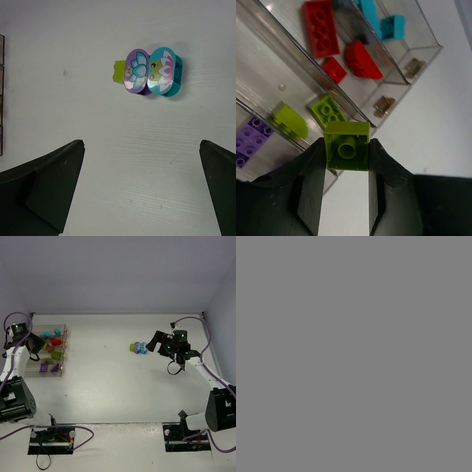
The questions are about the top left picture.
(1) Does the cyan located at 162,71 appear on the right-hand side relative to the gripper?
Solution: yes
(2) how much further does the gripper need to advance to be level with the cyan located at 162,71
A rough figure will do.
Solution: 5 inches
